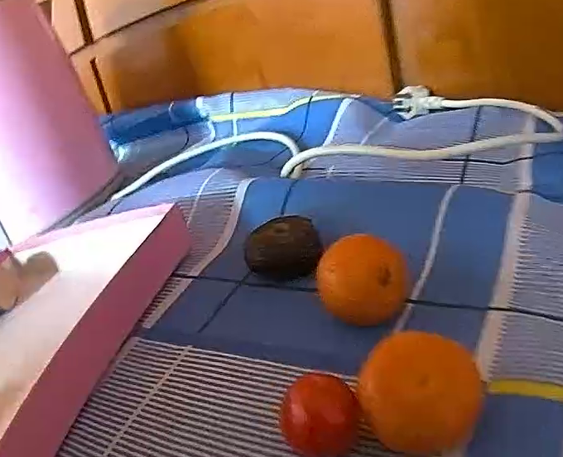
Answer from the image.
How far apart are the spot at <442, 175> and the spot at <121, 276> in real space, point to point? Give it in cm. 20.5
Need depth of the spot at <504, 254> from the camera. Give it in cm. 22.9
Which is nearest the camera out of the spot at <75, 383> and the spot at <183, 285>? spot at <75, 383>
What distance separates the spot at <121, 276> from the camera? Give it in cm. 25.4
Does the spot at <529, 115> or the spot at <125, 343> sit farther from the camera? spot at <529, 115>
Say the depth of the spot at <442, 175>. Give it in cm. 32.2
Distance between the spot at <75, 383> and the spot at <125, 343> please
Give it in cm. 4.5
